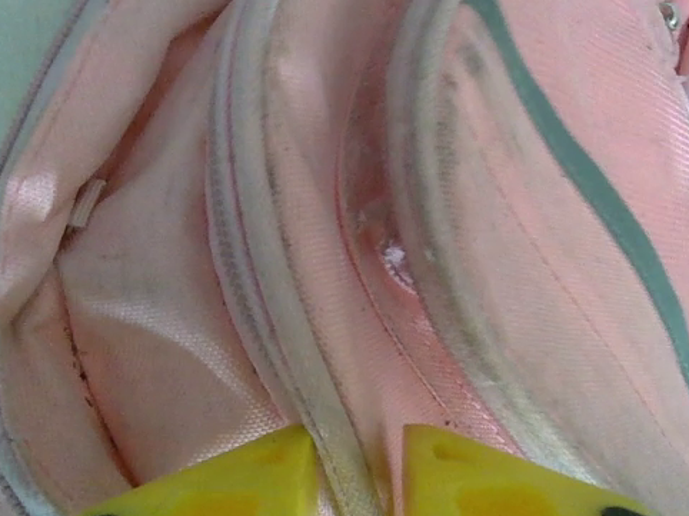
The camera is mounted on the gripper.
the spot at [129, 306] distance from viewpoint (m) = 0.11
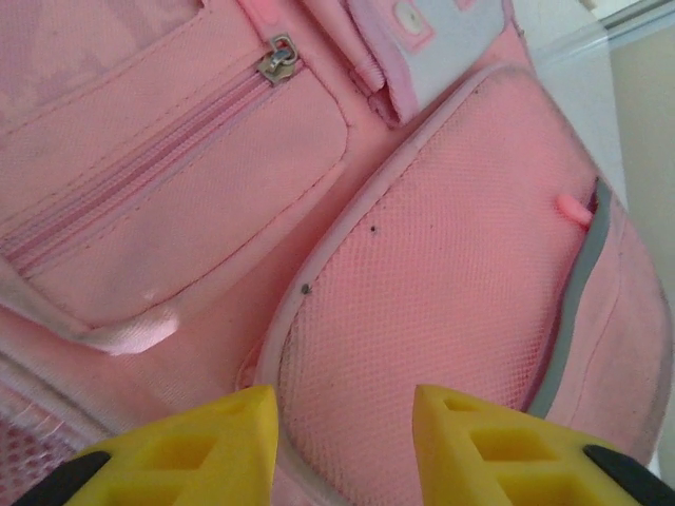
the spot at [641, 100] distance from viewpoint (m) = 0.63
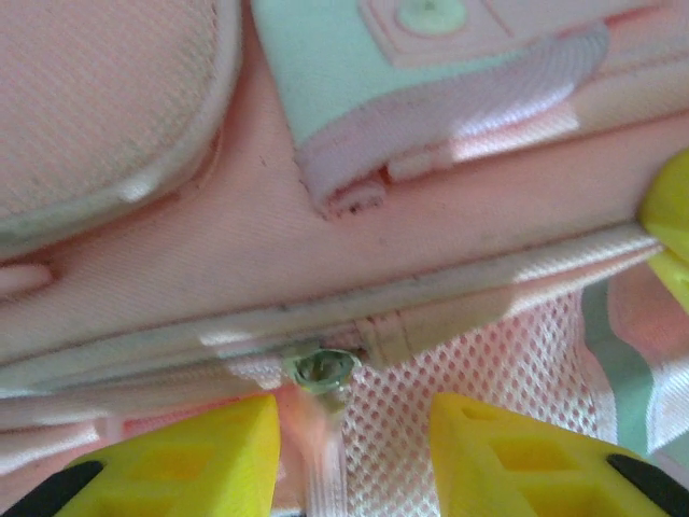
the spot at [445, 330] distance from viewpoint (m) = 0.08
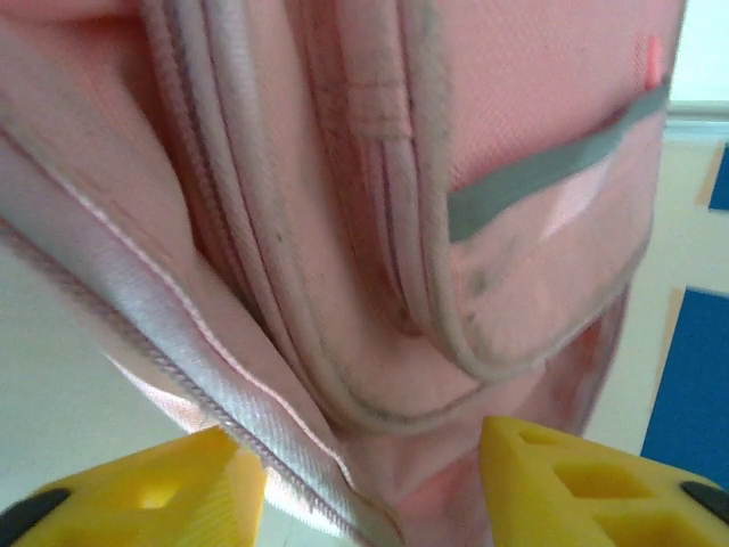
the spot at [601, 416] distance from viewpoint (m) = 0.58
